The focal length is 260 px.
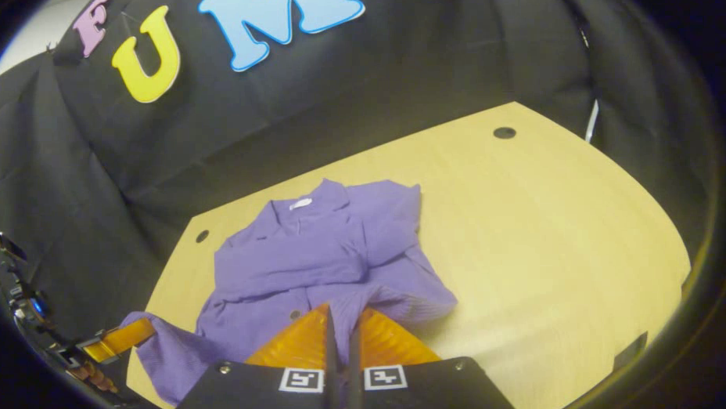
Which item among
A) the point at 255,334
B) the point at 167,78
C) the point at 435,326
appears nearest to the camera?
the point at 435,326

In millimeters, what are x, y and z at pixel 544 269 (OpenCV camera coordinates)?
(230, 96, 247)

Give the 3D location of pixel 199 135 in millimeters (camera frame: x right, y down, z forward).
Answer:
(-456, -218, 572)

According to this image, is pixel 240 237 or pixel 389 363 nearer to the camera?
pixel 389 363

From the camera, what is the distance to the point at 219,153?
0.615m

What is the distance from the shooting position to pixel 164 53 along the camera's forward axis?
1.285ft

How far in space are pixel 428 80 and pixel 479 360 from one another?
607mm

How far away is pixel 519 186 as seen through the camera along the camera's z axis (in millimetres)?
359

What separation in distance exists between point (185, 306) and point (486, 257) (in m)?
0.581

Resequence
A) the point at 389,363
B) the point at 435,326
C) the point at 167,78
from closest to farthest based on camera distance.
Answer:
the point at 389,363, the point at 435,326, the point at 167,78

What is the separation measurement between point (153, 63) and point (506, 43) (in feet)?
3.131

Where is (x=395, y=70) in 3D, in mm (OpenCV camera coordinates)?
(80, -341, 490)

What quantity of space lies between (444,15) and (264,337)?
777mm

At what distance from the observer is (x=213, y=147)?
602mm

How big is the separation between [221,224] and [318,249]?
0.420m

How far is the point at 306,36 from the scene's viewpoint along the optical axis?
1.362 feet

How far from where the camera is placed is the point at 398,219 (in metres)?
0.379

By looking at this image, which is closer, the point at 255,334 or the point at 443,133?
the point at 255,334

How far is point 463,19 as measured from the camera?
1.303ft

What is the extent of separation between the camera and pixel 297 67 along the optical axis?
18.51 inches

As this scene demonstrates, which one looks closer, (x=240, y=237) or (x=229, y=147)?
(x=240, y=237)

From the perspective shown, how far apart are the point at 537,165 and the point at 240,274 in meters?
0.572

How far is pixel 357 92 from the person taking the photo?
52.5 centimetres
